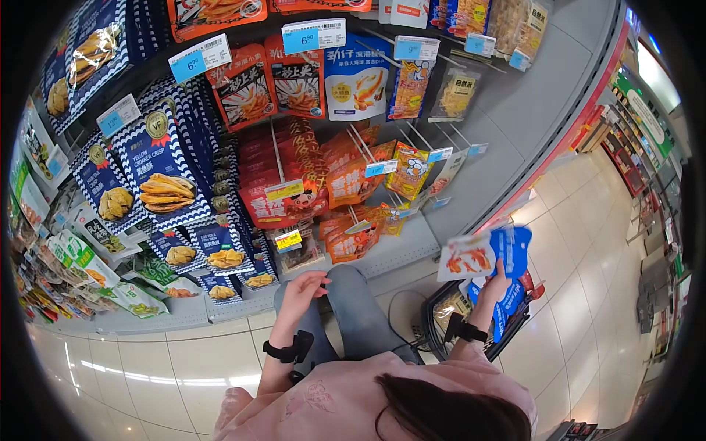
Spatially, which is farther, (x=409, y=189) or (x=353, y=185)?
(x=409, y=189)

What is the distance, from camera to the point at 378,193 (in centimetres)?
117.1

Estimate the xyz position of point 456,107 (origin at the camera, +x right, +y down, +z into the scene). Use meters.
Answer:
(0.318, -0.330, 0.587)

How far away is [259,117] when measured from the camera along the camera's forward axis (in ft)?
1.825

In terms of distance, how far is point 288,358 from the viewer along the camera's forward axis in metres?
0.336

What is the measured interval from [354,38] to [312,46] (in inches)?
11.03

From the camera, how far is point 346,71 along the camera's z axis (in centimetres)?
48.2

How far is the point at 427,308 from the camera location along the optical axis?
687 millimetres

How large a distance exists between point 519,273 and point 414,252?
67.2cm

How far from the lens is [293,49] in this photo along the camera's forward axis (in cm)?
22.1

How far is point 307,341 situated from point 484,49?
0.662m

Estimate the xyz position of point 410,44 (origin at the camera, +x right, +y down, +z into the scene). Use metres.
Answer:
(0.086, -0.253, 0.258)

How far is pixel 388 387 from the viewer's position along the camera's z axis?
0.218m

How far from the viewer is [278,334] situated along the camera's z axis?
1.125 ft

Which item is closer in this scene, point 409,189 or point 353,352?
point 353,352

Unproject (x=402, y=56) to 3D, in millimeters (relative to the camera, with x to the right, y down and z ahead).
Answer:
(74, -237, 271)

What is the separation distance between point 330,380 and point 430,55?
51.5cm

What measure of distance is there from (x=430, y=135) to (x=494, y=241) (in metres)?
0.604

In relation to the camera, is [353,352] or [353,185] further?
[353,185]

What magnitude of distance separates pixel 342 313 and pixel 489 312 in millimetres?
381

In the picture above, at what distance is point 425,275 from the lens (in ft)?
3.535
